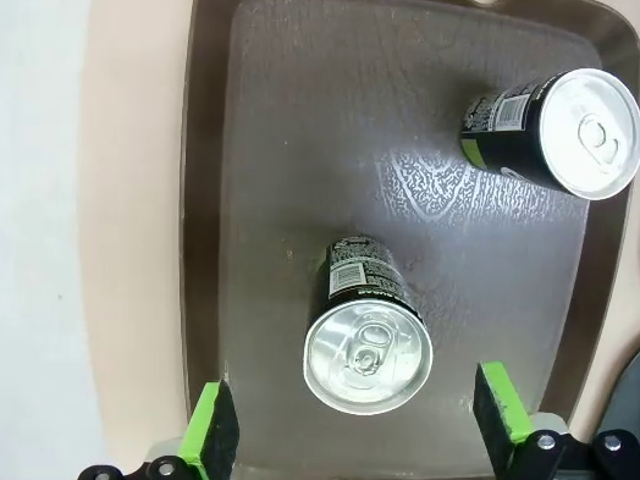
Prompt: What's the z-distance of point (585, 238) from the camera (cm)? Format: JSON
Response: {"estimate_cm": 27.1}

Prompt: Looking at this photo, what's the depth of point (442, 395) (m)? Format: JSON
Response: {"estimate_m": 0.304}

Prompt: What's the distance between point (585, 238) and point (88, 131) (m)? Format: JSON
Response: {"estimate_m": 0.353}

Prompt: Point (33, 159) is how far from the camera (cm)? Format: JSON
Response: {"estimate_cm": 27.8}

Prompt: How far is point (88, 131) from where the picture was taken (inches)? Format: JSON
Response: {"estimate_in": 10.7}

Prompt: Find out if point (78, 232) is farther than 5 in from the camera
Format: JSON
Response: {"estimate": true}

